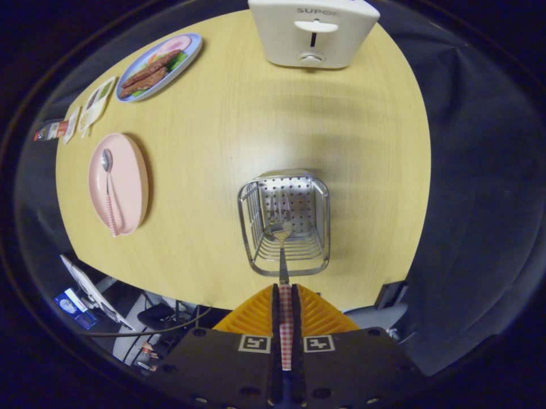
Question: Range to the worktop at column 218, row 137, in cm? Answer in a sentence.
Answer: From the lens, the worktop at column 218, row 137 is about 24.6 centimeters away.

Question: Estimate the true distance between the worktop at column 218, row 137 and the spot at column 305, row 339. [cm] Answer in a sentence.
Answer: In the real scene, the worktop at column 218, row 137 and the spot at column 305, row 339 are separated by 27.9 centimeters, point to point.

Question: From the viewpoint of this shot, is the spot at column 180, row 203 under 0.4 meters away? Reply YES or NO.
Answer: YES

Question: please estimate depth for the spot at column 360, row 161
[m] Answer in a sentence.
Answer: In camera coordinates, the spot at column 360, row 161 has a depth of 0.236 meters.

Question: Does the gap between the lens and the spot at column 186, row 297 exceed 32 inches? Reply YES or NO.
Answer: NO

